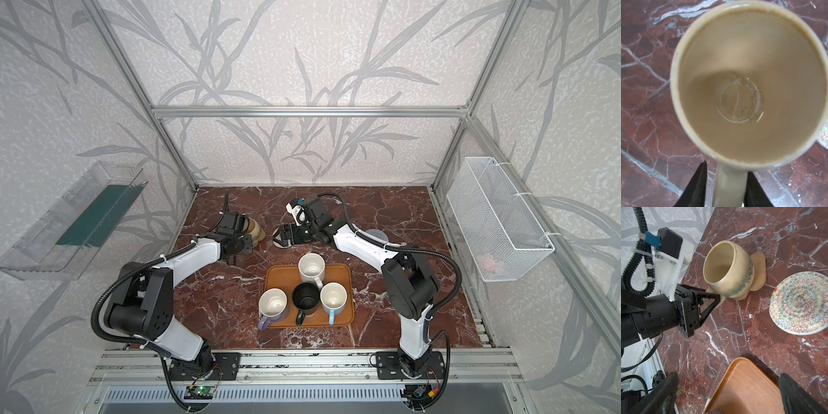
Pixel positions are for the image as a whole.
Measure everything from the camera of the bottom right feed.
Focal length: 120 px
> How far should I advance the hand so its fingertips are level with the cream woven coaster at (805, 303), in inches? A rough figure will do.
The approach depth from the fingertips to the cream woven coaster at (805, 303) is about 5 inches.
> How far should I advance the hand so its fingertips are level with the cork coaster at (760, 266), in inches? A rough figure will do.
The approach depth from the fingertips to the cork coaster at (760, 266) is about 9 inches.
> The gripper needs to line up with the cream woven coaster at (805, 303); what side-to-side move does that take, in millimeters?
The lateral move that lines the hand up with the cream woven coaster at (805, 303) is 137 millimeters to the right.
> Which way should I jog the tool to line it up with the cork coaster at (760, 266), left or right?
Aligning the TCP with the cork coaster at (760, 266) requires a shift to the right.
